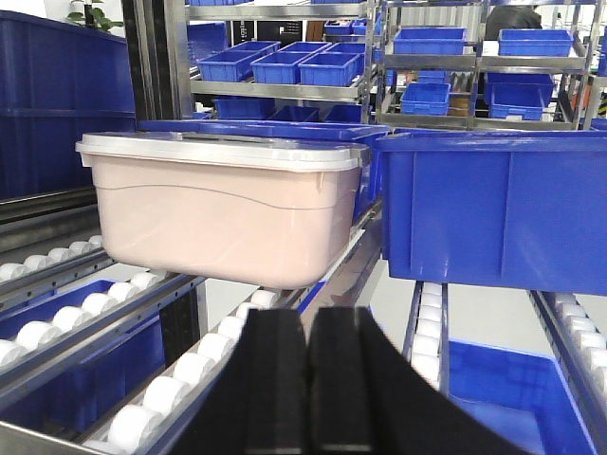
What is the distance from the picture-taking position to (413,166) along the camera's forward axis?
20.62 inches

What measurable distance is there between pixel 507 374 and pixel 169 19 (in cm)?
100.9

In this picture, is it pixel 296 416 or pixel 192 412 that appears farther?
pixel 192 412

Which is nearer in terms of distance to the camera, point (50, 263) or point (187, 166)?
point (187, 166)

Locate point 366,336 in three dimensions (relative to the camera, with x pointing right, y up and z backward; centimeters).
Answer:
(1.4, -2.7, -10.3)

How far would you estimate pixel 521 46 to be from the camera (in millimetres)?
2214

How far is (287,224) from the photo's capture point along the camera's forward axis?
1.538 ft

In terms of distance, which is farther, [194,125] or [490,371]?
[490,371]

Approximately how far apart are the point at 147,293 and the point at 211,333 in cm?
12.7

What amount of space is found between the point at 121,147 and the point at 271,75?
6.121 ft

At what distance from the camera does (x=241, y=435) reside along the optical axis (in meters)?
0.07

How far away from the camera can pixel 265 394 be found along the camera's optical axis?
0.08 m

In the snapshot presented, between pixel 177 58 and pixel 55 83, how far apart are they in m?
0.21

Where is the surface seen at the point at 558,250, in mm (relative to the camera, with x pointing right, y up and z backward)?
(268, -39, -505)

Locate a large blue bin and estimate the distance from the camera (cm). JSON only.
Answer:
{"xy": [493, 209], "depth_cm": 51.1}

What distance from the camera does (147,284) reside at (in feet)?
1.71

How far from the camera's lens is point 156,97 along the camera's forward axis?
2.860 feet

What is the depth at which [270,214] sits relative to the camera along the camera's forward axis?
46.9cm
